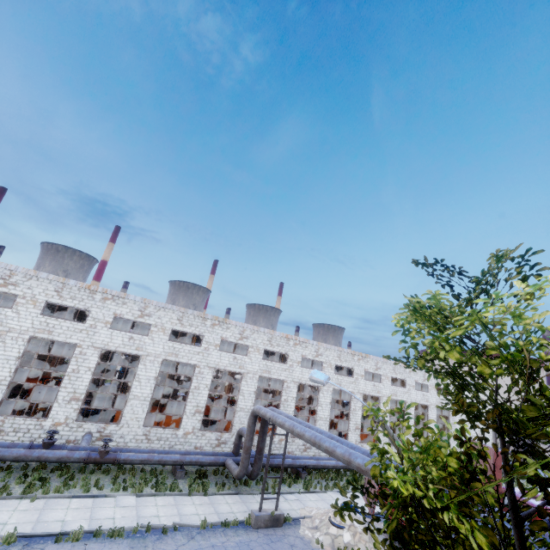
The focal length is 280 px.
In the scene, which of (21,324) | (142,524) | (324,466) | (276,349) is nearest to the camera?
(142,524)

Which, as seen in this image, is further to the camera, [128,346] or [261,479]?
[128,346]

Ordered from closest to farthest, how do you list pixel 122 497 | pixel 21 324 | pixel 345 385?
1. pixel 122 497
2. pixel 21 324
3. pixel 345 385

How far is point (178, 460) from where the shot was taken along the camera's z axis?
59.2 feet

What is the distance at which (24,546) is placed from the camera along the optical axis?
1022cm

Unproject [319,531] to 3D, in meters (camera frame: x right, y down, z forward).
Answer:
(2.35, 13.64, 14.62)

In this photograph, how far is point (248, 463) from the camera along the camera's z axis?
17469mm

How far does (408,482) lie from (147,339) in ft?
75.8

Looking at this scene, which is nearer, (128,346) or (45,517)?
(45,517)

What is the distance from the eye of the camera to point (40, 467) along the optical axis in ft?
51.3

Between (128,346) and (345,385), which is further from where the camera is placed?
(345,385)

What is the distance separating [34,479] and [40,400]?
10.7 meters

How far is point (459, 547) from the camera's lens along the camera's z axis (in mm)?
3693

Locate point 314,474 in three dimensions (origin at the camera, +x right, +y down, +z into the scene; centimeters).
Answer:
(332, 1697, 2336)

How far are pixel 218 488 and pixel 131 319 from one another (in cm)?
1374

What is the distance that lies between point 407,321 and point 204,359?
22.4 metres

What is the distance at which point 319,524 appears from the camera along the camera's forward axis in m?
15.1

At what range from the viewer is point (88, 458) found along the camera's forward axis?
52.3 ft

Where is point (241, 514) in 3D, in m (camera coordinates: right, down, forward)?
(-1.83, 13.22, 15.19)

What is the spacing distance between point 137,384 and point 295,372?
573 inches

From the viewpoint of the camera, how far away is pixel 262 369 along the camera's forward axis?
87.7 ft

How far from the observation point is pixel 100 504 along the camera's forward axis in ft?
44.9

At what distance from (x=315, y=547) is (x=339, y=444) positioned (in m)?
6.69
